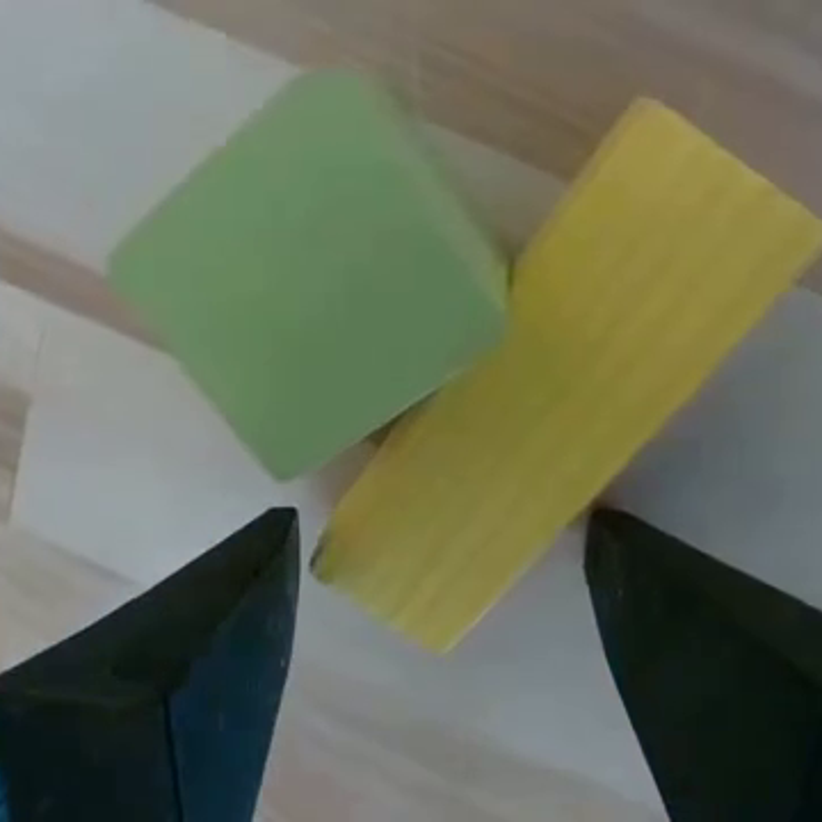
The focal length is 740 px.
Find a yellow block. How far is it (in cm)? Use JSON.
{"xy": [674, 243], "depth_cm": 7.7}
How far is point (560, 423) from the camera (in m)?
0.086
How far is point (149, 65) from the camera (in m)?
0.089
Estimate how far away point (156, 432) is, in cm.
11.1
